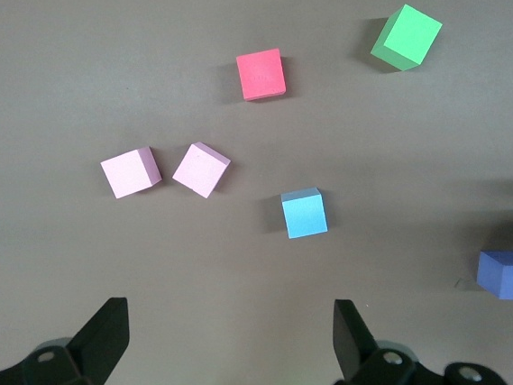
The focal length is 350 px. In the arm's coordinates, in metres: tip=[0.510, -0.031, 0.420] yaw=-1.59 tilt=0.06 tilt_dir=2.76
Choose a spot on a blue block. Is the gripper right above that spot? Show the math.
Blue block: pixel (302, 206)
Going straight down, the gripper lands at: (252, 187)
Gap right in the image ≈ 0.076 m
Gap up in the image ≈ -0.020 m
Image right, in the arm's axes = (cos(yaw), sin(yaw)) = (cos(-1.59), sin(-1.59)) = (-0.019, -1.000)
Image up, in the arm's axes = (-sin(yaw), cos(yaw)) = (1.000, -0.019)
Move = gap right × image right + gap up × image up = 0.076 × (-0.019, -1.000) + (-0.020) × (1.000, -0.019) = (-0.021, -0.076) m
New position = tip + move = (0.510, -0.031) + (-0.021, -0.076) = (0.489, -0.107) m
Distance to move = √((-0.021)² + (-0.076)²) = 0.079 m
Lined up (within 0.02 m)? 0.079 ≥ 0.02, so no
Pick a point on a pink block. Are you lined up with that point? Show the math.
Pink block: pixel (261, 68)
Going straight down, the gripper lands at: (252, 187)
Gap right in the image ≈ 0.017 m
Gap up in the image ≈ 0.180 m
Image right, in the arm's axes = (cos(yaw), sin(yaw)) = (cos(-1.59), sin(-1.59)) = (-0.019, -1.000)
Image up, in the arm's axes = (-sin(yaw), cos(yaw)) = (1.000, -0.019)
Move = gap right × image right + gap up × image up = 0.017 × (-0.019, -1.000) + 0.180 × (1.000, -0.019) = (0.180, -0.020) m
New position = tip + move = (0.510, -0.031) + (0.180, -0.020) = (0.690, -0.051) m
Distance to move = √(0.180² + (-0.020)²) = 0.181 m
Lined up (within 0.02 m)? 0.181 ≥ 0.02, so no
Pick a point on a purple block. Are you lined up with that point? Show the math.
Purple block: pixel (132, 172)
Going straight down, the gripper lands at: (252, 187)
Gap right in the image ≈ -0.178 m
Gap up in the image ≈ 0.035 m
Image right, in the arm's axes = (cos(yaw), sin(yaw)) = (cos(-1.59), sin(-1.59)) = (-0.019, -1.000)
Image up, in the arm's axes = (-sin(yaw), cos(yaw)) = (1.000, -0.019)
Move = gap right × image right + gap up × image up = -0.178 × (-0.019, -1.000) + 0.035 × (1.000, -0.019) = (0.038, 0.177) m
New position = tip + move = (0.510, -0.031) + (0.038, 0.177) = (0.548, 0.146) m
Distance to move = √(0.038² + 0.177²) = 0.181 m
Lined up (within 0.02 m)? 0.181 ≥ 0.02, so no
